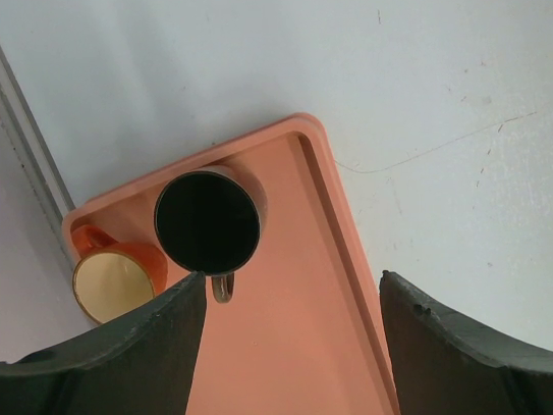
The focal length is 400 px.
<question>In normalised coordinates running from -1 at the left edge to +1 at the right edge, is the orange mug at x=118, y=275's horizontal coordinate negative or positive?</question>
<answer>Negative.</answer>
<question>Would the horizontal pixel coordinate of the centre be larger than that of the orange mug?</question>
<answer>Yes.</answer>
